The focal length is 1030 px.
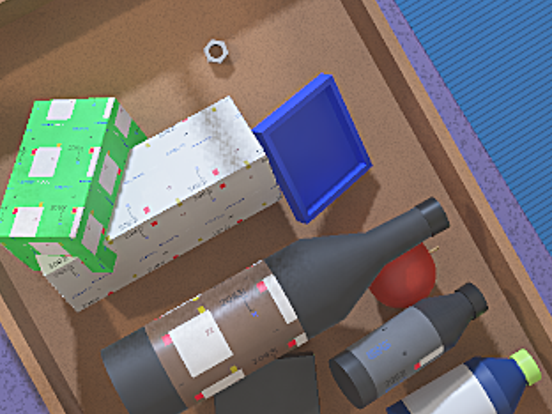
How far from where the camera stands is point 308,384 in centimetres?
90.8

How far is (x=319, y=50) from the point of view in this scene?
36.93 inches

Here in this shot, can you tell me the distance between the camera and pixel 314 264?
827 mm

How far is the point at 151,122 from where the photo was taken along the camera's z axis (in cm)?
92.6

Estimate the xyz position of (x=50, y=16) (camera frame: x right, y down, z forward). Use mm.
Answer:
(-202, -170, 921)

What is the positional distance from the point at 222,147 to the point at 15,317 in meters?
0.219

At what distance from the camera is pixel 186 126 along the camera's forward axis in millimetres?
862

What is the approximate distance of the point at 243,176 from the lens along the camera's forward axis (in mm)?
842

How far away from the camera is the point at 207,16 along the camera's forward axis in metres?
0.931

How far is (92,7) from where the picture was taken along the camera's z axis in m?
0.924

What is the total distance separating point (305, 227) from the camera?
93.4 centimetres

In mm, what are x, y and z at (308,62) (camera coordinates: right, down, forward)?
(30, -131, 937)

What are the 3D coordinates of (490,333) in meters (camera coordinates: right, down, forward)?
(0.195, 0.115, 0.945)
